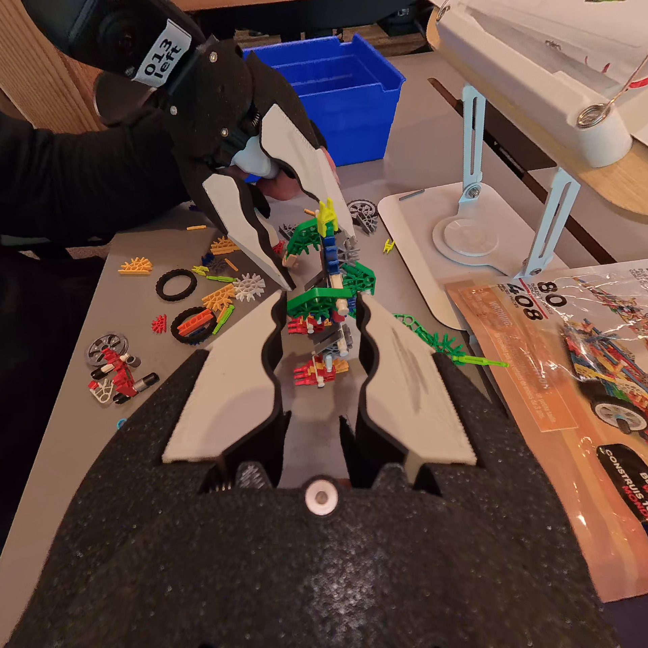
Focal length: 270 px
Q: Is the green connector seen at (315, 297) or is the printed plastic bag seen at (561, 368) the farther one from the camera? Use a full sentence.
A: Between the green connector seen at (315, 297) and the printed plastic bag seen at (561, 368), the greater distance from the camera belongs to the printed plastic bag.
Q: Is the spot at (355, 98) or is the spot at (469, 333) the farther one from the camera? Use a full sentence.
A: Between the spot at (355, 98) and the spot at (469, 333), the greater distance from the camera belongs to the spot at (355, 98).
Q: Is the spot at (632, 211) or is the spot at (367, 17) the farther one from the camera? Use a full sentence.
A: Between the spot at (632, 211) and the spot at (367, 17), the greater distance from the camera belongs to the spot at (367, 17).
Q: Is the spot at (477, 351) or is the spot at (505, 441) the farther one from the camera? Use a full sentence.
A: Between the spot at (477, 351) and the spot at (505, 441), the greater distance from the camera belongs to the spot at (477, 351).
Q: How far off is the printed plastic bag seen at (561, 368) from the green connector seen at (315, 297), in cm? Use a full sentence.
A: The real-world distance between the green connector seen at (315, 297) and the printed plastic bag seen at (561, 368) is approximately 23.1 centimetres.
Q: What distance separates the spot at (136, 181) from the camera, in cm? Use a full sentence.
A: The distance from the camera to the spot at (136, 181) is 31.6 centimetres.
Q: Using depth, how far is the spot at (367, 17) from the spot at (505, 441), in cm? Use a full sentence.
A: The Euclidean distance from the spot at (367, 17) to the spot at (505, 441) measures 94.1 centimetres.
